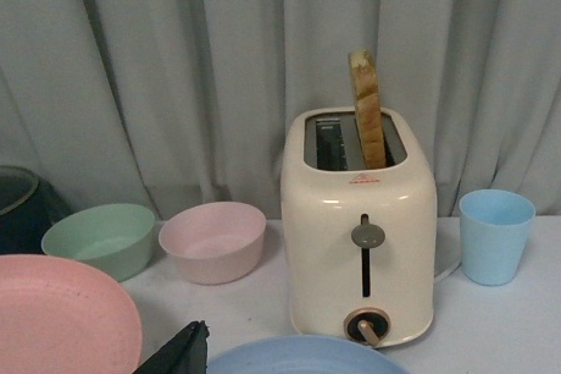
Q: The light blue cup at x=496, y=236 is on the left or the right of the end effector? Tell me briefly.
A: Right, judging by the image.
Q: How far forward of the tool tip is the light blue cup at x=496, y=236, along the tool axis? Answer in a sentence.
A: That'd be 326 mm.
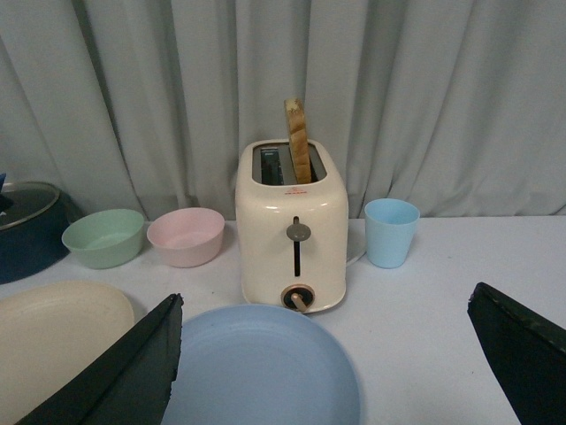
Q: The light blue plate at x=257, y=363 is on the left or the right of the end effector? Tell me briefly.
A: Left, judging by the image.
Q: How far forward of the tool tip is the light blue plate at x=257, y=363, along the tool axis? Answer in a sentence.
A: That'd be 169 mm.
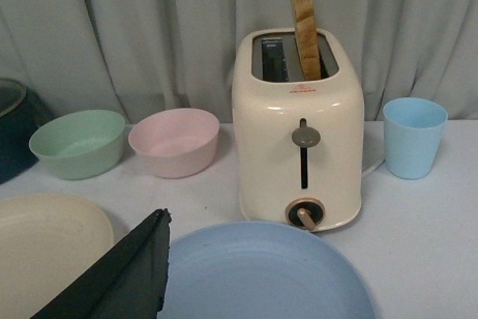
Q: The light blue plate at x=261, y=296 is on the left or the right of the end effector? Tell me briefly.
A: Left, judging by the image.
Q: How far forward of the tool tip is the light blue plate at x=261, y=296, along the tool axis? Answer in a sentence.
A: That'd be 162 mm.
